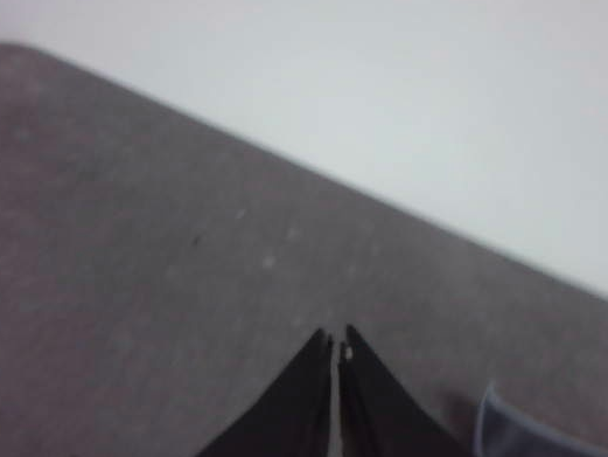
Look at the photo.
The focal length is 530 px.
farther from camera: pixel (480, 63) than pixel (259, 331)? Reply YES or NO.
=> YES.
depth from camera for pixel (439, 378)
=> 52.7 centimeters.
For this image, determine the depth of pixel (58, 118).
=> 62.3 centimeters.
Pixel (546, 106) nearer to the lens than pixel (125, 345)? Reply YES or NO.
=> NO.
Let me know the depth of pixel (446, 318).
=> 61.9 centimeters.
